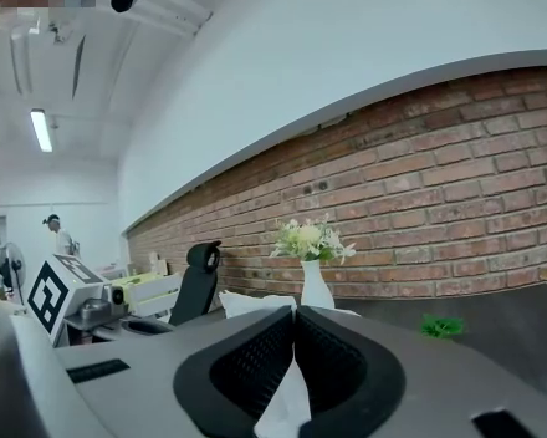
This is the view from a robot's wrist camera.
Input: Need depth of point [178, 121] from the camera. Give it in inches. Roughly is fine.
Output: It's roughly 48 inches from the lens.
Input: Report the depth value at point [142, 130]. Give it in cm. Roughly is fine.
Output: 191 centimeters or so.
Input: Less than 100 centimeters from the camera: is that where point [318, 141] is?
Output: Yes
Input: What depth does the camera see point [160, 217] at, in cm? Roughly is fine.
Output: Point [160, 217] sits about 185 centimeters away.
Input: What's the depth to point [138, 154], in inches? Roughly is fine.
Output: Approximately 78 inches.
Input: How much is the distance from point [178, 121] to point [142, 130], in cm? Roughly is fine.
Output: Roughly 116 centimeters.
